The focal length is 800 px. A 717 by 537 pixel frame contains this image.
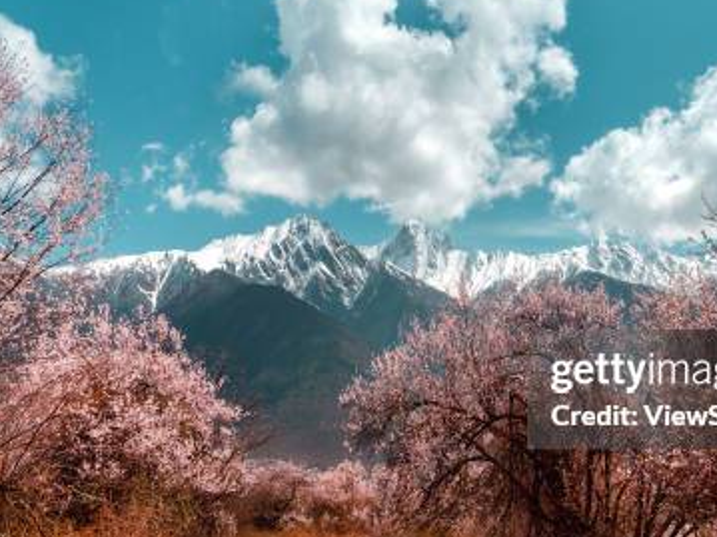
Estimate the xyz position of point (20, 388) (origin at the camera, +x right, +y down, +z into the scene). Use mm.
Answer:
(-4916, 1750, 12170)

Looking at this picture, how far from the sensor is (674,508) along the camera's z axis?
15169 mm

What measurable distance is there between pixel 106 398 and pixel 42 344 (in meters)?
9.39

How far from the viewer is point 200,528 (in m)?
20.7

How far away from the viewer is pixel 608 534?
16.2 metres

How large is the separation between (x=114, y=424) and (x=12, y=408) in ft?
22.8

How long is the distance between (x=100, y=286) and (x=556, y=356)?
1085cm

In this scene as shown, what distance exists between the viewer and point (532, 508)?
17.3m

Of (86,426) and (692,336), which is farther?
(86,426)

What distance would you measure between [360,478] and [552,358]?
131ft

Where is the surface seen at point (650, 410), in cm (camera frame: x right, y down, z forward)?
(526, 256, 1414)

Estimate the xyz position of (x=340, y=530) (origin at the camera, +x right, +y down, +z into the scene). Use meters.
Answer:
(-0.72, 11.24, 34.81)

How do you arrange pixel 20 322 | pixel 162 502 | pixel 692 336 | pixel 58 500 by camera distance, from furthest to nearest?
1. pixel 162 502
2. pixel 58 500
3. pixel 692 336
4. pixel 20 322

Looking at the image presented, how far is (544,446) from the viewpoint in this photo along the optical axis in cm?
1752

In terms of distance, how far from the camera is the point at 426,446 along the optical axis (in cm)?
1912

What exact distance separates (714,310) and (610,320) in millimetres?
8431

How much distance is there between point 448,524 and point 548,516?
156 inches

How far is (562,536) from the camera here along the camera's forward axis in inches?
661

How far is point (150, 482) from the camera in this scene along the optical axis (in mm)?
18634

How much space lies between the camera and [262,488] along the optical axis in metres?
43.1

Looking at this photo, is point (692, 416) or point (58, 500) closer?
point (692, 416)

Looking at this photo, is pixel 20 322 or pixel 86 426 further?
pixel 86 426

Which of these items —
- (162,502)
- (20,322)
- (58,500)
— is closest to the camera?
(20,322)
